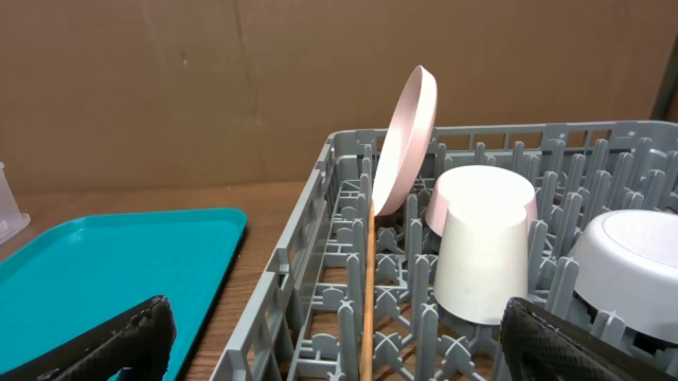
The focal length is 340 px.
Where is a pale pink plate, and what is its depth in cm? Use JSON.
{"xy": [410, 149], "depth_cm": 33.2}
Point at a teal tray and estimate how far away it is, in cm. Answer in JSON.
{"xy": [107, 260], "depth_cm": 44.7}
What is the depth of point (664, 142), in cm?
44.7
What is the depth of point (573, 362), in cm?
6.7
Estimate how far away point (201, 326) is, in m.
0.34
